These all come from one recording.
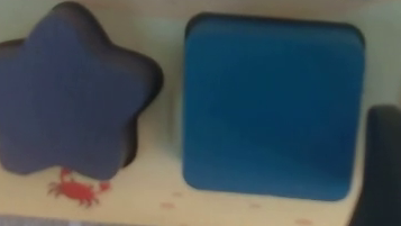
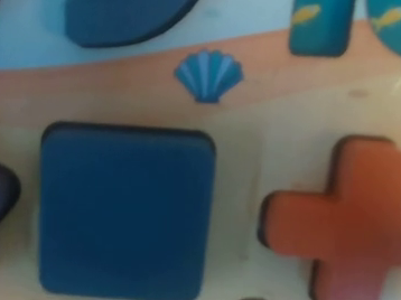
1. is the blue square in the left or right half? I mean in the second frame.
left
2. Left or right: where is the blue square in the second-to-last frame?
right
